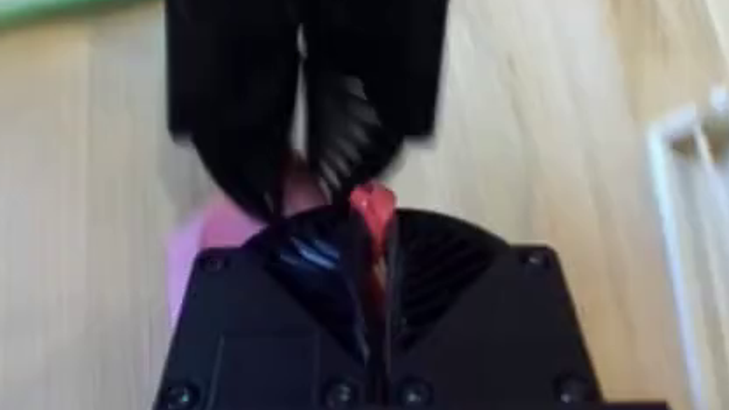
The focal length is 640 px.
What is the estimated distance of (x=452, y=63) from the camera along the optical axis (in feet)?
1.240

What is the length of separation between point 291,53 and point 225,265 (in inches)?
3.10

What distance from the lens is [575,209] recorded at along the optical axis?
1.225ft

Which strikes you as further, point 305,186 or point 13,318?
point 13,318

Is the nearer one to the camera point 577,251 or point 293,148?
point 293,148

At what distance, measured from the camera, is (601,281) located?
14.33 inches

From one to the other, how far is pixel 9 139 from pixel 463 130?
0.231 metres

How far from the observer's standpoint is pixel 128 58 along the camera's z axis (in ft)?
1.051

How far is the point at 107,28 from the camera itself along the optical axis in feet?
1.053

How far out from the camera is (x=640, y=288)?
371 mm

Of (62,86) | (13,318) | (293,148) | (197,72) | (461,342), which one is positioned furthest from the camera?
(62,86)

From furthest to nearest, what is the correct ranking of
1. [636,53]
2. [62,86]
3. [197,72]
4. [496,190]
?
[636,53] → [496,190] → [62,86] → [197,72]

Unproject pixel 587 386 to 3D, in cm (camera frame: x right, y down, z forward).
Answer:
(4.0, 3.2, 11.5)

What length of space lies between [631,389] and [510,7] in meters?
0.238

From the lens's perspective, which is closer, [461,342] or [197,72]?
[461,342]

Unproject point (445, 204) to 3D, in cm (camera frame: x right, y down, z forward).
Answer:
(4.4, -0.1, 34.9)

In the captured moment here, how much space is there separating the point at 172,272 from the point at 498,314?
19.9cm

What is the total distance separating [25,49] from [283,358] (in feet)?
0.842

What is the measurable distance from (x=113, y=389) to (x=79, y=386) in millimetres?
13

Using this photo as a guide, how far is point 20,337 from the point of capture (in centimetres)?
27.2

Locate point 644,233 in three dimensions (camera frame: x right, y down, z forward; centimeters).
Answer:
(16.7, 1.7, 38.2)

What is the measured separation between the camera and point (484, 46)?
1.276 ft

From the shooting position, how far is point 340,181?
22.5cm
